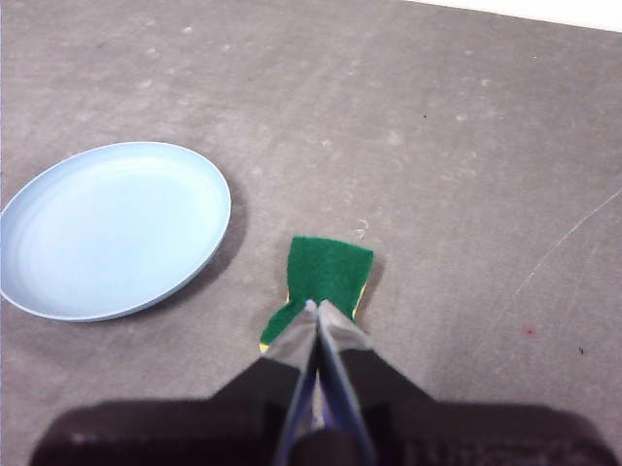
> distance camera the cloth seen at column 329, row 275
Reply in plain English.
The estimated depth of the cloth seen at column 329, row 275 from the camera is 33.4 cm.
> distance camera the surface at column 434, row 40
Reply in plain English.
The estimated depth of the surface at column 434, row 40 from the camera is 62.0 cm.
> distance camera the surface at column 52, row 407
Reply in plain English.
The estimated depth of the surface at column 52, row 407 from the camera is 30.4 cm.
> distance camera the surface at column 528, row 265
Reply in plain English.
The estimated depth of the surface at column 528, row 265 from the camera is 37.5 cm.
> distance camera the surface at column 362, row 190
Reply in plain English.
The estimated depth of the surface at column 362, row 190 from the camera is 43.5 cm.
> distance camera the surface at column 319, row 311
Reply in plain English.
The estimated depth of the surface at column 319, row 311 from the camera is 12.4 cm.
